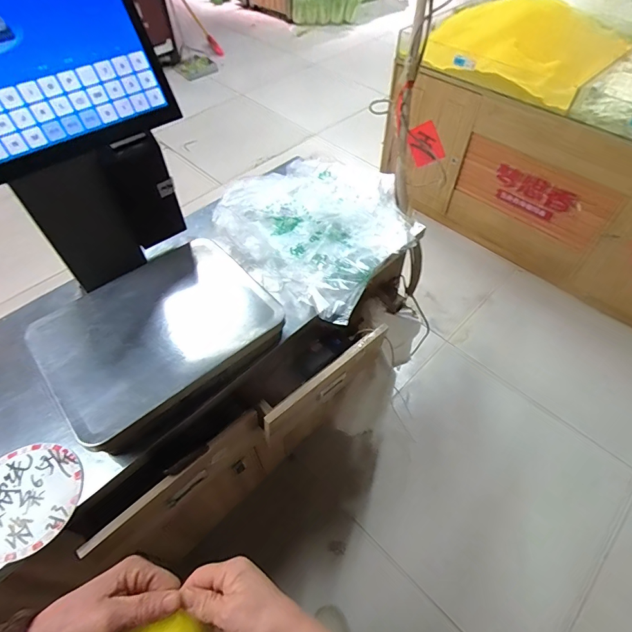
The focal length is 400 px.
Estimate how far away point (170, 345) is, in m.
0.694
